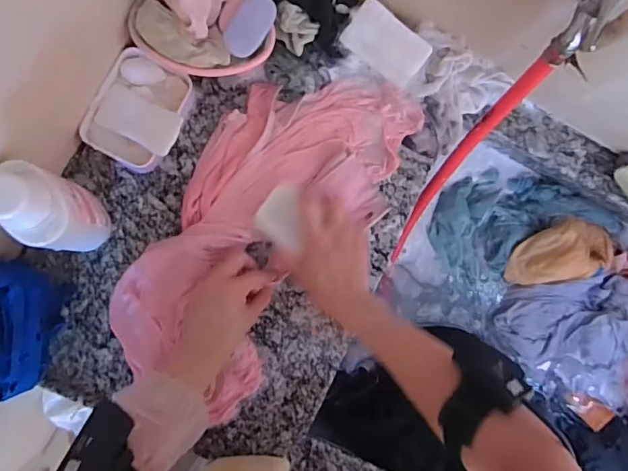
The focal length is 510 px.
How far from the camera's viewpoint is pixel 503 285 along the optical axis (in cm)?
80.2

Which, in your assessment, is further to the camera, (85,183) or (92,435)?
(85,183)

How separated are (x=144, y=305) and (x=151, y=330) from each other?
0.029 metres

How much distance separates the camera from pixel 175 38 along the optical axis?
21.38 inches

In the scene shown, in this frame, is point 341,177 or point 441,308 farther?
point 441,308

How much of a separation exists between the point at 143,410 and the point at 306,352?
22.5cm

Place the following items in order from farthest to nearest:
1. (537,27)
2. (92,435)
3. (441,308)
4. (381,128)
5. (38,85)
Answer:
(441,308) → (381,128) → (537,27) → (38,85) → (92,435)

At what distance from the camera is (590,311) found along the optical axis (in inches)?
31.57

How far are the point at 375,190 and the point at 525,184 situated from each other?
0.303 m

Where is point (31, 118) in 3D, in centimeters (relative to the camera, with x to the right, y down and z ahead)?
(-26.7, -11.1, 48.2)

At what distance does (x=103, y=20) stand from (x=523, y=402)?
0.543 m

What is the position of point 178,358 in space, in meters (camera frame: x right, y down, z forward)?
(-0.152, 0.139, 0.572)

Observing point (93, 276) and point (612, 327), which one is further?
point (612, 327)

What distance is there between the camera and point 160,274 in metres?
0.586

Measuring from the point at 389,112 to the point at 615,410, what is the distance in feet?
2.020

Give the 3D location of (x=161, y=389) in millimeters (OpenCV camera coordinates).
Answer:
(-147, 149, 491)

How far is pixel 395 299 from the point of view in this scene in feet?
2.620

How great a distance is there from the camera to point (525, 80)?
52.6cm

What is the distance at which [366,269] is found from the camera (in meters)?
0.610

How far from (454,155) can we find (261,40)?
0.922 ft

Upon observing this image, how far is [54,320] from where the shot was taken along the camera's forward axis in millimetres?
582

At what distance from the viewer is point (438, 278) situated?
79.2 cm

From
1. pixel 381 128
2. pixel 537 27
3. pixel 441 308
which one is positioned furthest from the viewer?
pixel 441 308
